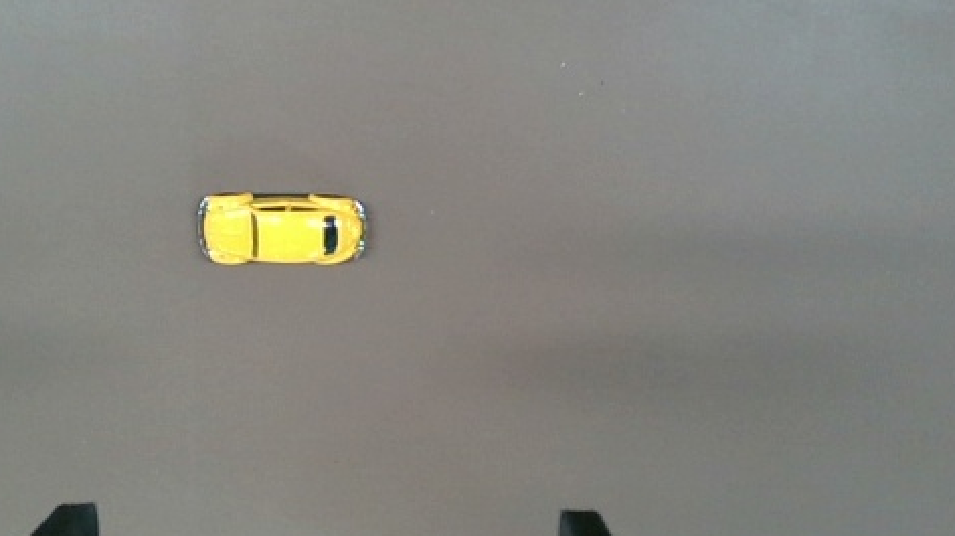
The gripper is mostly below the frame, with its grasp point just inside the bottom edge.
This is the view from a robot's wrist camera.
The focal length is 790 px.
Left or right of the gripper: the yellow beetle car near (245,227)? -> For alignment with the yellow beetle car near (245,227), the direction of travel is left.
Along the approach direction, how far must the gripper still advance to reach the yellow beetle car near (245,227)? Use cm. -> For the fingertips to be even with the yellow beetle car near (245,227), the arm must advance 35.4 centimeters.
